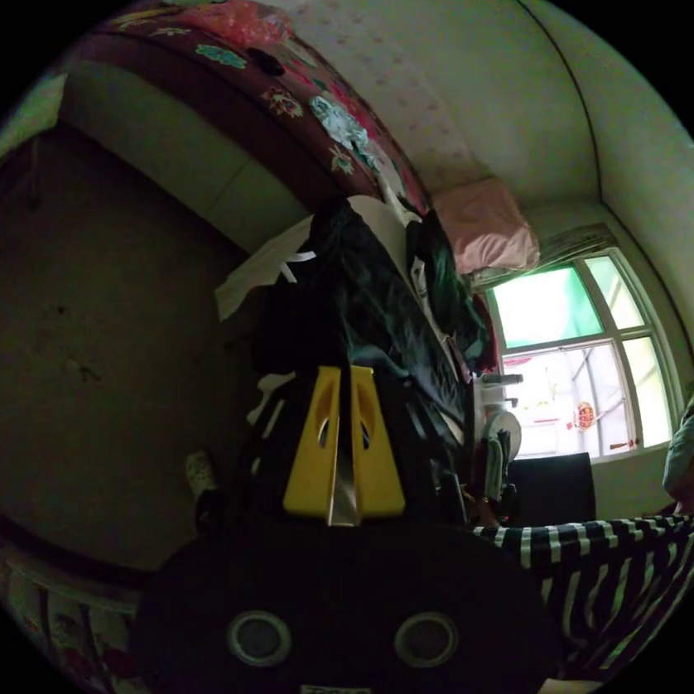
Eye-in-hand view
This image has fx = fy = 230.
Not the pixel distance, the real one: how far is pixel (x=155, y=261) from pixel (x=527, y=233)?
Looks like 135.4 in.
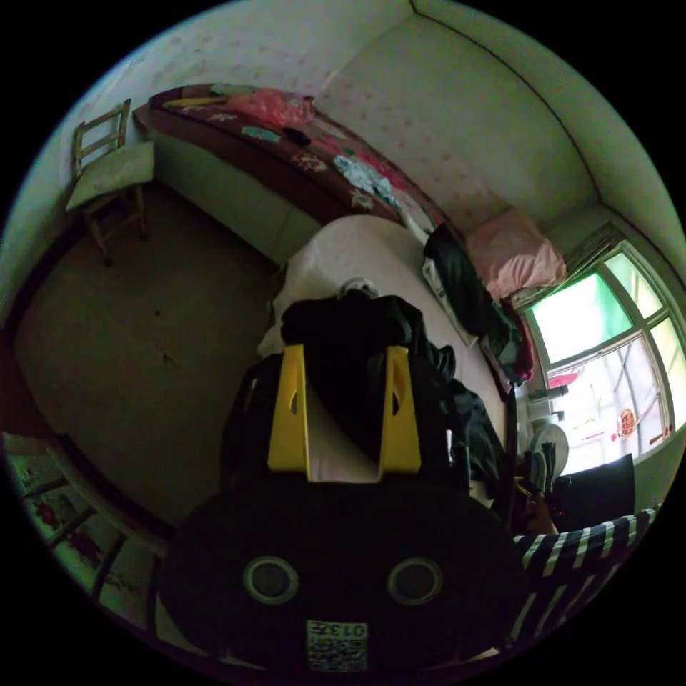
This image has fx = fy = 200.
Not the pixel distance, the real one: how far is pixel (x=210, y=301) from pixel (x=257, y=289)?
Looks like 14.8 in.
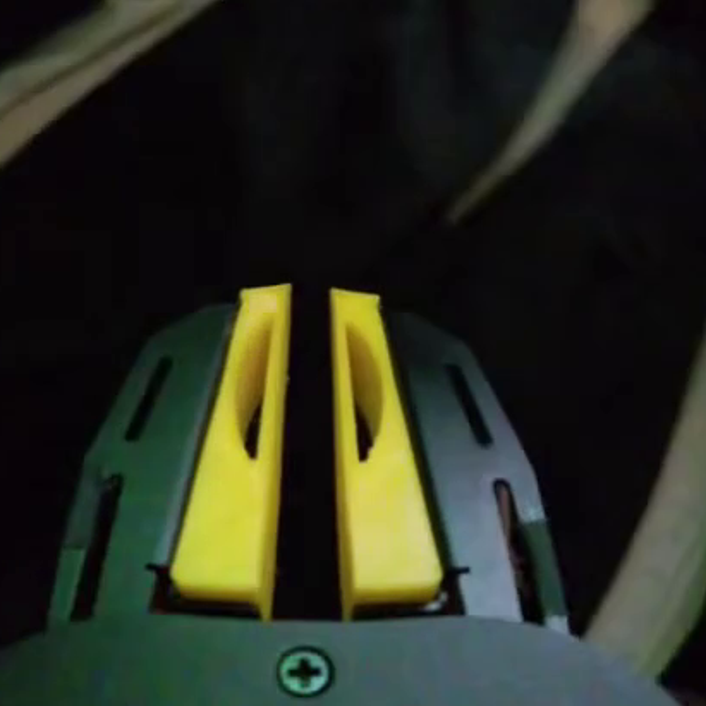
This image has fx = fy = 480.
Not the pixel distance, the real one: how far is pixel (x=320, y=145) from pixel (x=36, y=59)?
Looks like 8.8 in.
